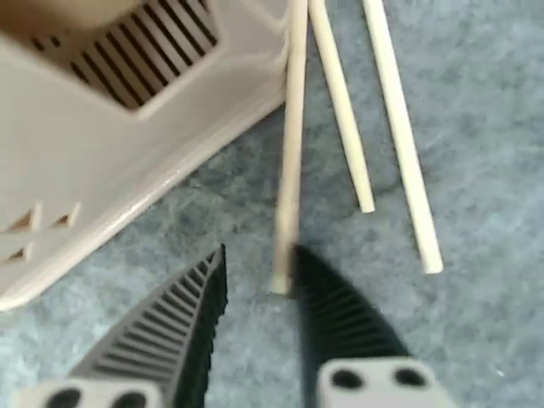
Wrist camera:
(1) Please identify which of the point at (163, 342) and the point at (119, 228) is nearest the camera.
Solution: the point at (163, 342)
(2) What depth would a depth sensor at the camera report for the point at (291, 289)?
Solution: roughly 13.1 centimetres
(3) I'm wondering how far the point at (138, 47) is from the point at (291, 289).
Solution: roughly 10.1 centimetres
